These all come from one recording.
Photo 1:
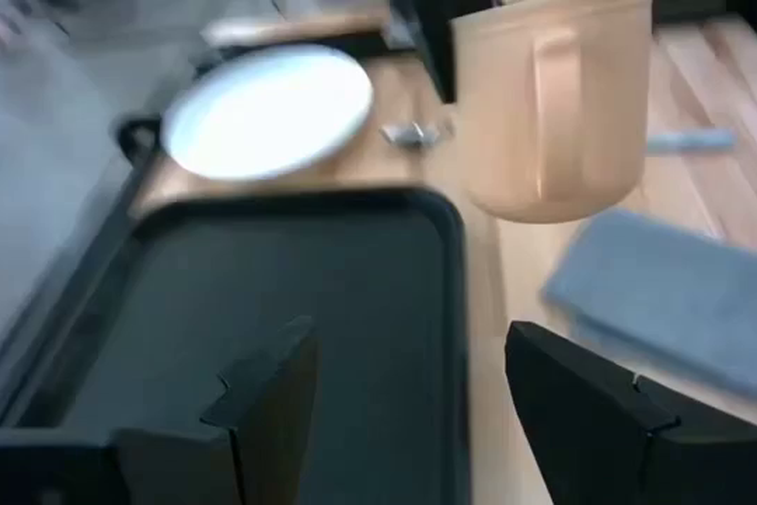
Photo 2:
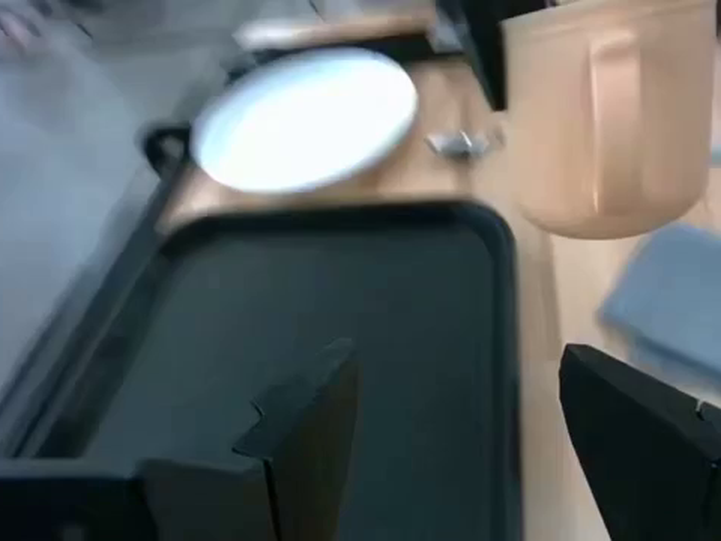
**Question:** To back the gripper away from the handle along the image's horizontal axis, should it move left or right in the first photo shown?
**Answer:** left

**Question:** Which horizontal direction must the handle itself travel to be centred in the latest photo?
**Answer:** left

